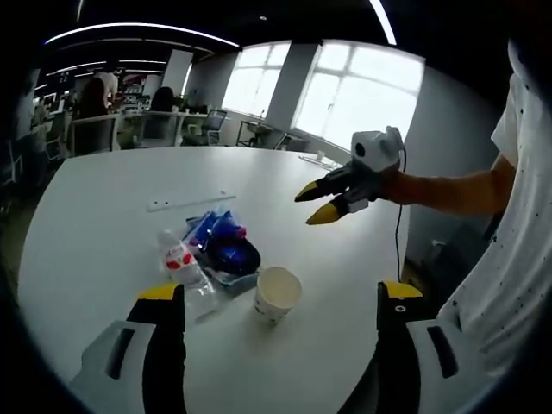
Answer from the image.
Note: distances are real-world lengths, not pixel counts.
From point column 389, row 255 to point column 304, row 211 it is 0.352 meters.
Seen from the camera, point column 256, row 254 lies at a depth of 0.369 meters.
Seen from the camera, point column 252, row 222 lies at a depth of 0.497 meters.
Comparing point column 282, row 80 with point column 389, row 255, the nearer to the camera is point column 389, row 255.
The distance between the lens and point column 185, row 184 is 0.557 meters.
